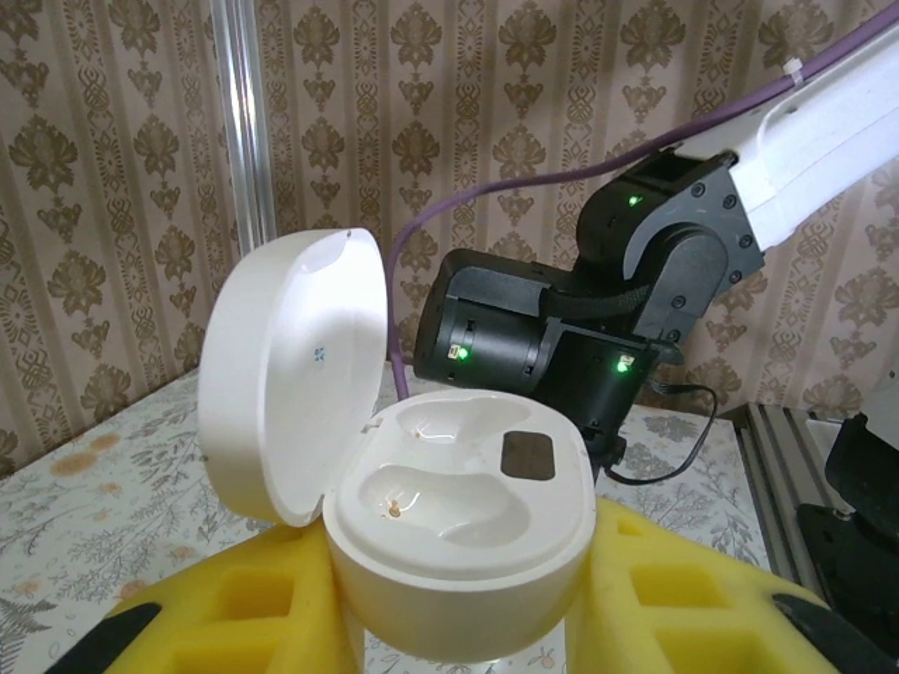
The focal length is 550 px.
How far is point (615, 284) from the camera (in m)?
0.266
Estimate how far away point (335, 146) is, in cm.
76.7
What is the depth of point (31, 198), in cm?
54.0
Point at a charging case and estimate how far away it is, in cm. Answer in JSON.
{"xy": [458, 506], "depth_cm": 7.9}
